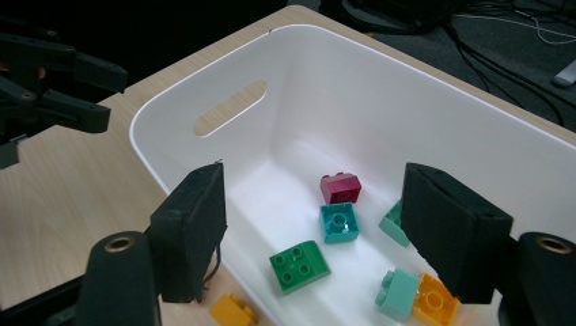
From the camera's view, would pushing the green two-by-two plastic brick located at (x=299, y=265) on its right side make it slide toward the orange brick located at (x=435, y=299)?
Answer: No.
Suppose two grippers wait at opposite side edges of the image. Which one, left or right, has the longer reach to the pale mint brick located at (x=397, y=294)?
Answer: Left.
From the camera's view, does putting your hand on the left side of the orange brick located at (x=435, y=299) and pushing move the orange brick located at (x=435, y=299) toward the green two-by-two plastic brick located at (x=299, y=265)?
Answer: No.
